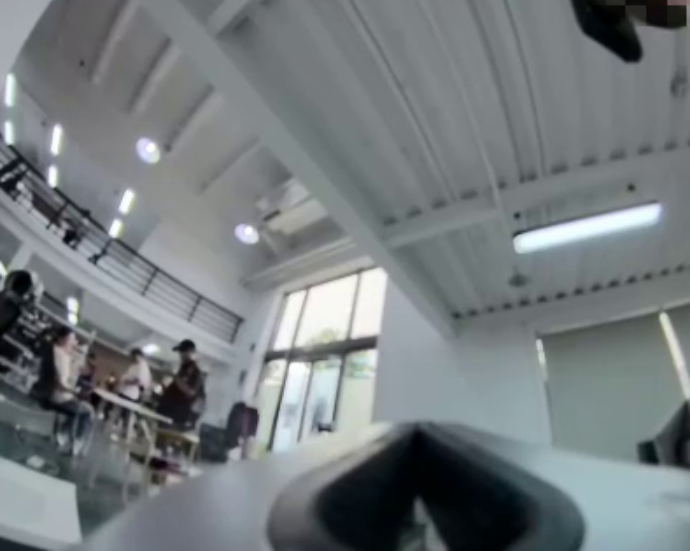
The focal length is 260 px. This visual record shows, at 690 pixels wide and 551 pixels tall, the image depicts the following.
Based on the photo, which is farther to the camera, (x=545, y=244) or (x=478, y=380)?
(x=478, y=380)

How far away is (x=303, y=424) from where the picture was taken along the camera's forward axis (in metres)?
4.617

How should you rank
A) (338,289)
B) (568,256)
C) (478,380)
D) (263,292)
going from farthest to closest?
(263,292) > (338,289) > (478,380) > (568,256)

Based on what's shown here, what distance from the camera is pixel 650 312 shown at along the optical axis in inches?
72.05

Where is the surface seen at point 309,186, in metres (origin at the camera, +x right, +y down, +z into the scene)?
(-0.264, -0.627, 1.856)

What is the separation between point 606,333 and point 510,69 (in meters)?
3.195

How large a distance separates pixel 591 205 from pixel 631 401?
233.6 cm

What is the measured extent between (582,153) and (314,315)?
5782 mm

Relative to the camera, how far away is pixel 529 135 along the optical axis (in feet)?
4.438

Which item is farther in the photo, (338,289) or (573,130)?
(338,289)

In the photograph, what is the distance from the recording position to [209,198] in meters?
7.398

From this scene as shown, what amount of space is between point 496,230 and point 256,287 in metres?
7.202

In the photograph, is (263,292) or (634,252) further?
(263,292)

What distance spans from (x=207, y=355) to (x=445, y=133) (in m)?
7.312

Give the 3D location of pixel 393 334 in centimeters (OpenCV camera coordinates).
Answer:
(74.8, 95.6, 408.3)

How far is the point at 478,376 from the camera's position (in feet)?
9.376

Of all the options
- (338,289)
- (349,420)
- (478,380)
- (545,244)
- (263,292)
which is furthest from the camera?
(263,292)

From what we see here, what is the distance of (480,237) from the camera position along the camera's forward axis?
2179 millimetres

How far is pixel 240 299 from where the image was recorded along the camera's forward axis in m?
7.781

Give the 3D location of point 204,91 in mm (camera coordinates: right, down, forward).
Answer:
(-3279, -4003, 5139)

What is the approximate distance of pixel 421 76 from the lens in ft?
4.276

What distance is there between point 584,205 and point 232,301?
8.020 metres

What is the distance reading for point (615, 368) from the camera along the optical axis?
6.303ft
